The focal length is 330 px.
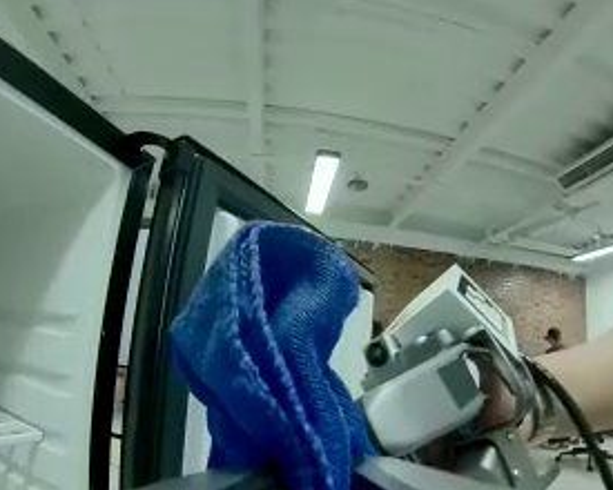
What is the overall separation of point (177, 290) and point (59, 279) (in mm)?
94

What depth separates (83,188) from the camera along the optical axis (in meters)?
0.218

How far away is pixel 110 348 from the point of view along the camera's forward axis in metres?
0.203

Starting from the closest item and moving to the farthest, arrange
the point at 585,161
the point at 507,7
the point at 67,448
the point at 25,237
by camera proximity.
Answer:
the point at 67,448 → the point at 25,237 → the point at 507,7 → the point at 585,161

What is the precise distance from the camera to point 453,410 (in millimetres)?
128

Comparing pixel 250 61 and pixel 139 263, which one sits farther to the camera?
pixel 250 61

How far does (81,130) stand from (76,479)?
22.9cm

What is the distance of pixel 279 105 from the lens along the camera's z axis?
8.533ft

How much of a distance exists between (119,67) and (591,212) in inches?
174.84

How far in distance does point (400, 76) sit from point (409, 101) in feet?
0.819

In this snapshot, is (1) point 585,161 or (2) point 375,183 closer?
(1) point 585,161

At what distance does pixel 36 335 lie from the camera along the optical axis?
0.201 metres

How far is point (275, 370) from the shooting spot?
0.093m

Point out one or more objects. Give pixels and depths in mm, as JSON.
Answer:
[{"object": "cloth", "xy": [273, 424], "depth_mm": 89}]

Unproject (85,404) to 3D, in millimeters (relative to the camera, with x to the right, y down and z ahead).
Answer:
(-147, 102, 183)

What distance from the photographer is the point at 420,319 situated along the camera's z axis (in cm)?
19.9

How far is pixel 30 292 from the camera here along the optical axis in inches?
8.42

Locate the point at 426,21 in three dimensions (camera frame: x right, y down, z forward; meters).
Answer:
(0.672, -1.292, 1.709)
